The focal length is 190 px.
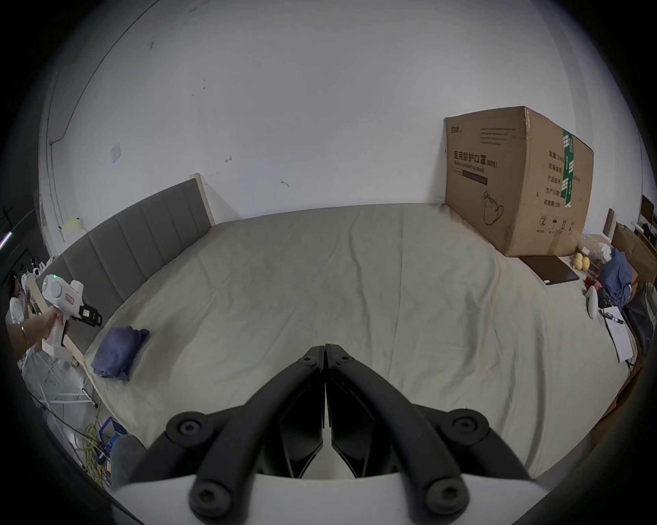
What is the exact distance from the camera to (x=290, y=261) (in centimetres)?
59.7

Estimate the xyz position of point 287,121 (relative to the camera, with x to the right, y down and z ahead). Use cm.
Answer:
(-21.6, -74.1, 83.4)

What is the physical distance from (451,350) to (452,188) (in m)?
0.894

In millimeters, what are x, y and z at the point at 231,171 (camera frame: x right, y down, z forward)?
(-585, -552, 1002)

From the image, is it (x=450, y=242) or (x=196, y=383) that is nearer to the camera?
(x=196, y=383)

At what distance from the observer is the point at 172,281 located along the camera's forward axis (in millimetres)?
598

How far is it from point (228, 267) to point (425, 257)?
25.23 inches

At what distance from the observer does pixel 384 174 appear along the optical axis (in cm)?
94.4

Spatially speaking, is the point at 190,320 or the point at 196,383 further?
the point at 190,320

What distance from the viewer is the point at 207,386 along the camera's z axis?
0.265 meters

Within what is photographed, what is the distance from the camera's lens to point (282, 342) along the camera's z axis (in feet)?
1.138

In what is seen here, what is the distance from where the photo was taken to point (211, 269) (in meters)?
0.631

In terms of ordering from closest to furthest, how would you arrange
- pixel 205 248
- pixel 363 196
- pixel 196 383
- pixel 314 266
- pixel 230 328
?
pixel 196 383, pixel 230 328, pixel 314 266, pixel 205 248, pixel 363 196

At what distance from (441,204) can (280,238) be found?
34.11 inches

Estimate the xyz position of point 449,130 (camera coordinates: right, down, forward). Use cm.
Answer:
(62.0, -68.0, 71.8)

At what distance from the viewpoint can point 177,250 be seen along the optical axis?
85.4 centimetres

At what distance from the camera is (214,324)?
0.401m

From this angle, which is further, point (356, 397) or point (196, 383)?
point (196, 383)

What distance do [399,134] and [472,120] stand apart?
389 mm

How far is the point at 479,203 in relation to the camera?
610mm

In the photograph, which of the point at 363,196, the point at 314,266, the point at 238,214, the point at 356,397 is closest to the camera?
the point at 356,397

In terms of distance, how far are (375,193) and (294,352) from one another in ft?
3.037

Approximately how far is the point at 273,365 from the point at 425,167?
110.1 cm
